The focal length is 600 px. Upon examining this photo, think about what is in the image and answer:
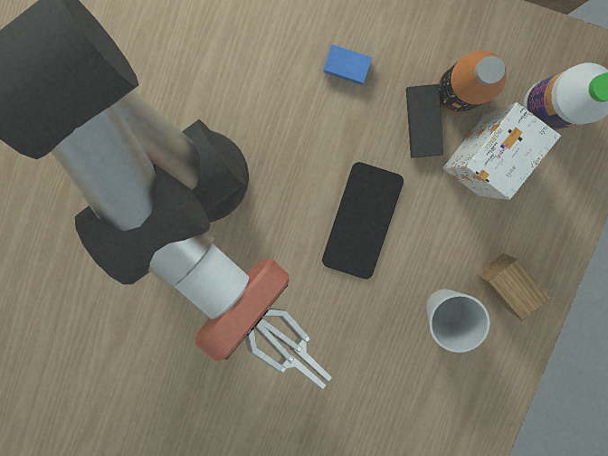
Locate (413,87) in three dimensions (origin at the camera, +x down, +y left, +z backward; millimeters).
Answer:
(-189, -146, -810)

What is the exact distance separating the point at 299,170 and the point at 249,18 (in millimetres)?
222

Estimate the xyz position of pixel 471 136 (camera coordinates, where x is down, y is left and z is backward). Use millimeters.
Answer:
(-122, -223, -804)

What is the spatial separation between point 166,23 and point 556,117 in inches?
20.98

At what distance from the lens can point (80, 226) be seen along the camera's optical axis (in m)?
0.62

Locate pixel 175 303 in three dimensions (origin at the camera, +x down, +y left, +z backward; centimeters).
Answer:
(11.0, 18.7, -87.0)

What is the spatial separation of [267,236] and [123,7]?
0.38 m

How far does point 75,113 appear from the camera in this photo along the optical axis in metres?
0.49

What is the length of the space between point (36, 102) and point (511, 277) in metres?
0.60

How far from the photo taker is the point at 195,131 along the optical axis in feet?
2.33

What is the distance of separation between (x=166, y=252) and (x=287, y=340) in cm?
17.6

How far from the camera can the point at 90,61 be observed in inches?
18.25

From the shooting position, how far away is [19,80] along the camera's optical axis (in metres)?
0.46

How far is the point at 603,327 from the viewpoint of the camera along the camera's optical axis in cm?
159.9

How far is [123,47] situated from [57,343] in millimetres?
443

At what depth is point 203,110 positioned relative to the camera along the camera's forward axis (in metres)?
0.84

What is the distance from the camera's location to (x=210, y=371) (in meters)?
0.88

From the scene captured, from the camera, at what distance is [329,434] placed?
87.9cm
